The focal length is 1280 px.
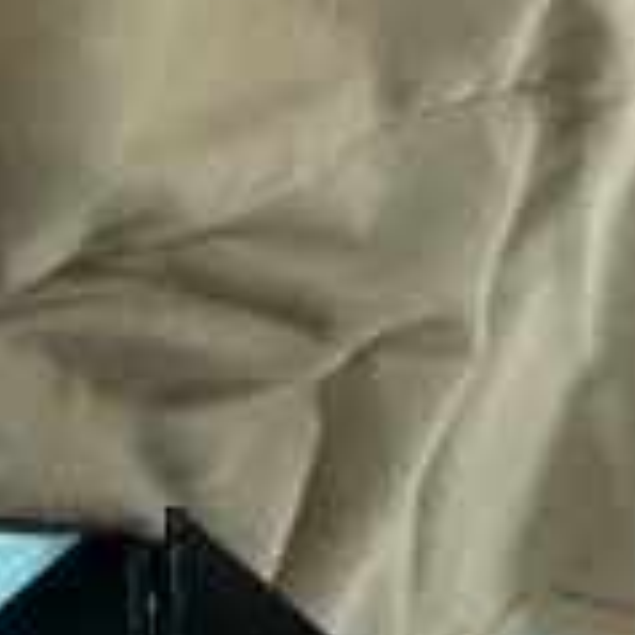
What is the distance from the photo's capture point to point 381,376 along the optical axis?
7.58 inches

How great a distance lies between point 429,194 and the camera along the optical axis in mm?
180

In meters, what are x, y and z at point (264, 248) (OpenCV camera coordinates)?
(-0.007, -0.009, 0.164)

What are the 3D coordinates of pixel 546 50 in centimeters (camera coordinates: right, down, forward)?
(3.2, -3.8, 18.7)

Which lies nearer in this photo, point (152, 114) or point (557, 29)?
point (152, 114)

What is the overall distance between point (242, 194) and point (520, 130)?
0.052 meters

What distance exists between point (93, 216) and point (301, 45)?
0.116 ft

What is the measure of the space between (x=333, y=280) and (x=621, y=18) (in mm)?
58

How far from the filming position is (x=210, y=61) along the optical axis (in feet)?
0.486

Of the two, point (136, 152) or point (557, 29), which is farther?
point (557, 29)

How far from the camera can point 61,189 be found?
13.5cm

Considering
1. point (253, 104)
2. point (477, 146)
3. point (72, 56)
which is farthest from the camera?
point (477, 146)

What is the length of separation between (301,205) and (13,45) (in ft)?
0.165

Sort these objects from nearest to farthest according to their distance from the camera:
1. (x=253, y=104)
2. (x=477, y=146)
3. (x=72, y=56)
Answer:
1. (x=72, y=56)
2. (x=253, y=104)
3. (x=477, y=146)

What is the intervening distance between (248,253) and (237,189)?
1.1 centimetres

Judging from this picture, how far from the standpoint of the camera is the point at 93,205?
0.140 metres

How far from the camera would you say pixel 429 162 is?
179mm

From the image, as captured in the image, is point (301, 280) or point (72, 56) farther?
point (301, 280)

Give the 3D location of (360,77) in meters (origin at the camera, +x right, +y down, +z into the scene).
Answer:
(0.005, -0.031, 0.166)

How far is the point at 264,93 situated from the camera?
155 mm

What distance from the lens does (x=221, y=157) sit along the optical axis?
151mm

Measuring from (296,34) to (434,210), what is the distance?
37 millimetres

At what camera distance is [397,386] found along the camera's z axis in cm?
19.4
